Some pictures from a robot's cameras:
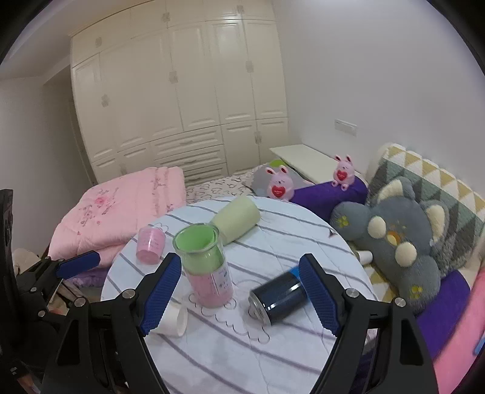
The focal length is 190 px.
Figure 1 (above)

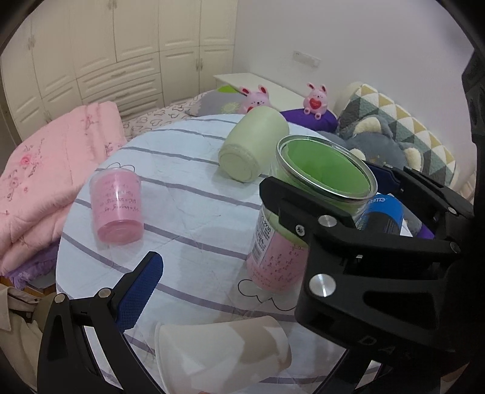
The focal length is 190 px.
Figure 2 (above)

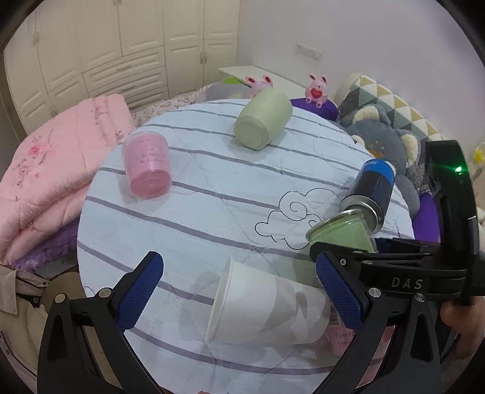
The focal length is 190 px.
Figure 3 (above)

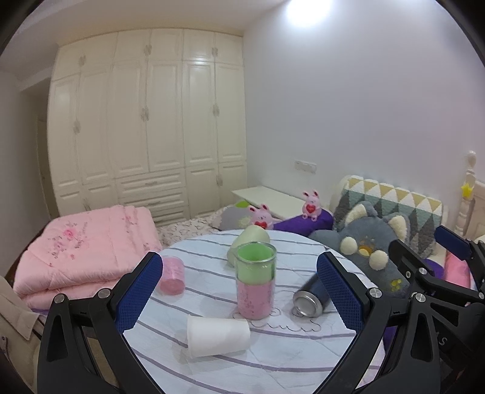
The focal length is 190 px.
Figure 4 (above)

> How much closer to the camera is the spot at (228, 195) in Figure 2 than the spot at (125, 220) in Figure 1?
0.611 m
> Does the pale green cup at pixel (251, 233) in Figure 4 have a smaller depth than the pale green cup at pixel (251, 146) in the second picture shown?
no
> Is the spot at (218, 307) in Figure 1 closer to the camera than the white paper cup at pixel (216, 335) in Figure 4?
no
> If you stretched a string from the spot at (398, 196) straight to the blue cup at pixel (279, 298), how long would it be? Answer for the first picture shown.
approx. 0.702 m
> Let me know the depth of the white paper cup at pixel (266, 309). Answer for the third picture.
approx. 0.102 m
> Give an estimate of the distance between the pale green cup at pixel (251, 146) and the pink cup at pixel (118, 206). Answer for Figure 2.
approx. 0.166 m
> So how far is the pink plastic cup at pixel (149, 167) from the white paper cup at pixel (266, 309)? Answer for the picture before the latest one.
approx. 0.183 m
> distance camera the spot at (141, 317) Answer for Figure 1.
approx. 0.065 m
